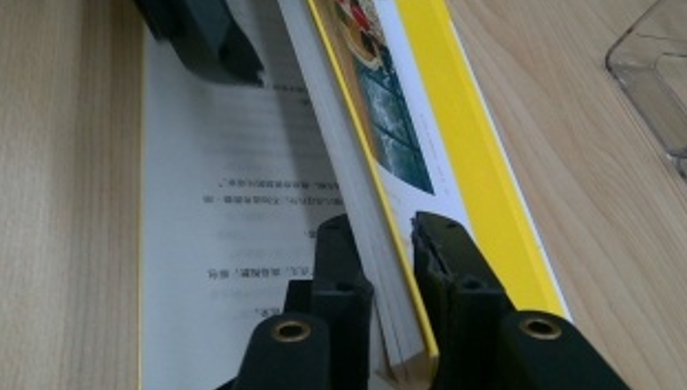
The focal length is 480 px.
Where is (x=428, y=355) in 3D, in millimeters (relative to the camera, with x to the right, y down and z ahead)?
(14, 27, 80)

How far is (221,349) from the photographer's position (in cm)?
13.8

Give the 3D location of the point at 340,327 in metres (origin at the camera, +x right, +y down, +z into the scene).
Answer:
(-0.001, 0.022, 0.077)

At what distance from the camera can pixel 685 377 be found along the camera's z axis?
0.193 m

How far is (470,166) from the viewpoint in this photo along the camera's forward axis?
17.1 cm

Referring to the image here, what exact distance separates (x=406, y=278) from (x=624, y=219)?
19.4 centimetres

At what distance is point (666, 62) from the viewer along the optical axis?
0.316 meters

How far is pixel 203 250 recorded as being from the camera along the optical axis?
157 millimetres

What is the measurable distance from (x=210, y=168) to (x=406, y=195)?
8.0cm

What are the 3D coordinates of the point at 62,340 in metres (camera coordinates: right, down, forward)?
(-0.078, 0.040, 0.131)

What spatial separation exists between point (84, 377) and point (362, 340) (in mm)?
92

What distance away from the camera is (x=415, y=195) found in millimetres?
137

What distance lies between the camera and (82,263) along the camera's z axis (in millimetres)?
143

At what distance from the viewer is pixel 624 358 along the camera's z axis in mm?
189

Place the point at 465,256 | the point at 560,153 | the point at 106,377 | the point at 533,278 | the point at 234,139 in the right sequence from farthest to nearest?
the point at 560,153 > the point at 234,139 > the point at 533,278 > the point at 106,377 > the point at 465,256

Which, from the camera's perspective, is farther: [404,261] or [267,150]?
[267,150]

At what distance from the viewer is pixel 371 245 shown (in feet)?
0.302

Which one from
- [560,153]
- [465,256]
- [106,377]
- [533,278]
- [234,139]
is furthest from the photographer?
[560,153]

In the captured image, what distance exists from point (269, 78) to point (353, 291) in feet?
0.483

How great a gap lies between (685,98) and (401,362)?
325 mm

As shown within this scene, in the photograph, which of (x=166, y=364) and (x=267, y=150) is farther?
(x=267, y=150)

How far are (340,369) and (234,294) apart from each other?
81mm

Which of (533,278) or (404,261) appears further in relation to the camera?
(533,278)
